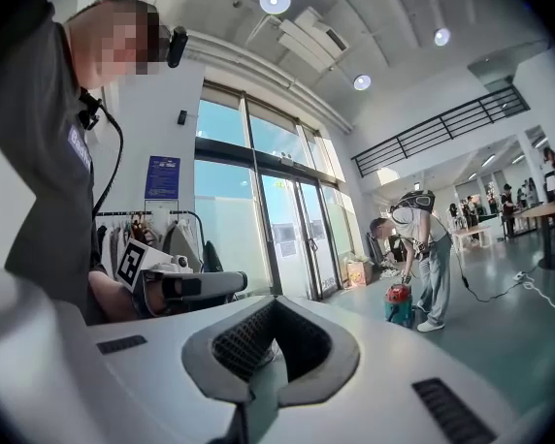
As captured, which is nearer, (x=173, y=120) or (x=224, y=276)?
(x=224, y=276)

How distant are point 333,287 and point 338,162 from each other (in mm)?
3257

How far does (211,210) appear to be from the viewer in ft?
5.654

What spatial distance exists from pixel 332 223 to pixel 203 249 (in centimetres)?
285.3

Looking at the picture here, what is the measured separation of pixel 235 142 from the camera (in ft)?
7.392

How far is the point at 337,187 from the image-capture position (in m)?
3.844

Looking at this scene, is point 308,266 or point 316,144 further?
point 316,144

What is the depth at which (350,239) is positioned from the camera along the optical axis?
3591 millimetres

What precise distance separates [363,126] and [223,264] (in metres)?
5.840

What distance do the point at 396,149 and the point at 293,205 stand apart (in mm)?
3887

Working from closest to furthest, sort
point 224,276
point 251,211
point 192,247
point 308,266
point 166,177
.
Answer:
point 224,276
point 192,247
point 166,177
point 251,211
point 308,266

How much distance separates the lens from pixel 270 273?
76.44 inches

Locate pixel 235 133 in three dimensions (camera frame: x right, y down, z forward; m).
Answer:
(-0.733, -1.555, 2.308)

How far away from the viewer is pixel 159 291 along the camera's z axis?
5.48 inches

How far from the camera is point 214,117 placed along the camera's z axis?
6.975ft

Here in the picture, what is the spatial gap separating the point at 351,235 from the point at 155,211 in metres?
3.933

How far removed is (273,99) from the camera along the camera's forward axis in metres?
3.024

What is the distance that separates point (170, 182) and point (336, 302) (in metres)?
2.894

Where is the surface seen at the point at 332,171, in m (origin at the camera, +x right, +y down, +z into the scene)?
(1.556, -1.460, 3.939)

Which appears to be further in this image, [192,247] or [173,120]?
[173,120]

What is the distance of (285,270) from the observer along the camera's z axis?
7.039 feet

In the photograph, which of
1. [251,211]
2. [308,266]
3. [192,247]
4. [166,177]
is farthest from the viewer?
[308,266]

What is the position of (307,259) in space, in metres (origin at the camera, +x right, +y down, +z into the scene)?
(0.512, 0.645, 2.459)
